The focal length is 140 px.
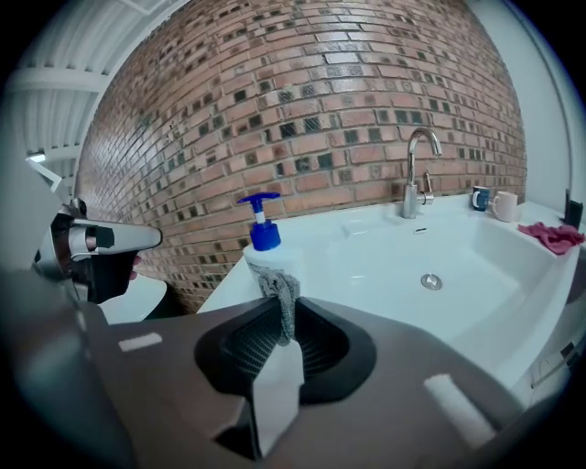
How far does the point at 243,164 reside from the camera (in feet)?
1.45

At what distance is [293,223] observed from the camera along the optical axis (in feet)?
1.55

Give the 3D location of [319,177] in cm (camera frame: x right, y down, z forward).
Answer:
(9.2, -17.2, 42.6)

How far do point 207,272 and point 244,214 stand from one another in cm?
41.4

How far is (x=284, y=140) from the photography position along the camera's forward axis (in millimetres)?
397

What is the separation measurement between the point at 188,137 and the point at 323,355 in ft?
2.36

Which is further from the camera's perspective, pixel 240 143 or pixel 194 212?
pixel 194 212

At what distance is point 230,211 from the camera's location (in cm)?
51.2

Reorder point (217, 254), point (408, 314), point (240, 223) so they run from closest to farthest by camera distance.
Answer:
1. point (408, 314)
2. point (240, 223)
3. point (217, 254)

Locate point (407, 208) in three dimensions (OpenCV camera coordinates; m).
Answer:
(0.362, -0.068, 0.351)

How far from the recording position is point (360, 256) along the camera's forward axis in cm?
30.8

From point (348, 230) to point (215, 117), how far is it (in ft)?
1.98

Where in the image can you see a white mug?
[504,206]

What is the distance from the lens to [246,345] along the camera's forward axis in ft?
0.21

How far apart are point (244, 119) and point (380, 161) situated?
18.64 inches

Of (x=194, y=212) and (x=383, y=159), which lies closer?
(x=383, y=159)

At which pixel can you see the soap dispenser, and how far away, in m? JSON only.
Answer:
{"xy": [266, 243], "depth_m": 0.132}

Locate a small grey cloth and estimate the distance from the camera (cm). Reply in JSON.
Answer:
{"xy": [279, 294], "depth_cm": 10.4}

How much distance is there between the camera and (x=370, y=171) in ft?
1.29

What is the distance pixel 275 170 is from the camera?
437 millimetres
